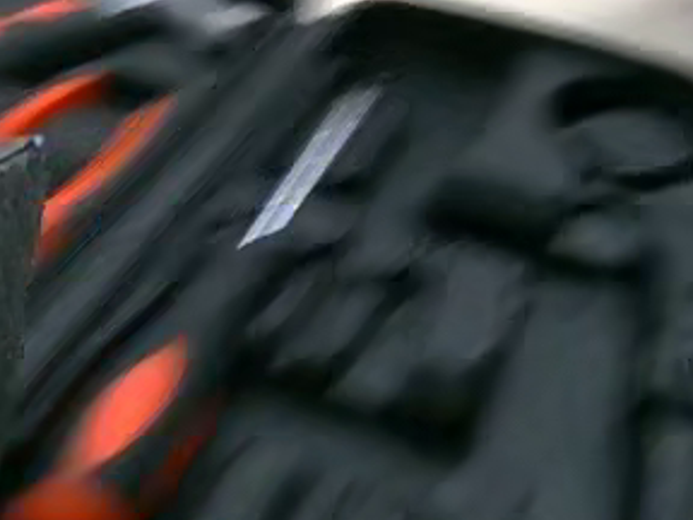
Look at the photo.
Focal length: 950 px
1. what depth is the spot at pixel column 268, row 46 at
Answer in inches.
12.0 in
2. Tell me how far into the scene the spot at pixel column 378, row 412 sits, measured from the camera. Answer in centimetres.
22.2 cm
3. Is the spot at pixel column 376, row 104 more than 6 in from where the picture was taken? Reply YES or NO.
YES
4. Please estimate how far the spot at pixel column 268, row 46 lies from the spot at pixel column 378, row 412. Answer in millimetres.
136 mm
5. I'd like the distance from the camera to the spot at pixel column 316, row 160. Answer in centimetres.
27.4 cm
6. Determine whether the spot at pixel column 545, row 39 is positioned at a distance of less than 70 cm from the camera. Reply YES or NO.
YES
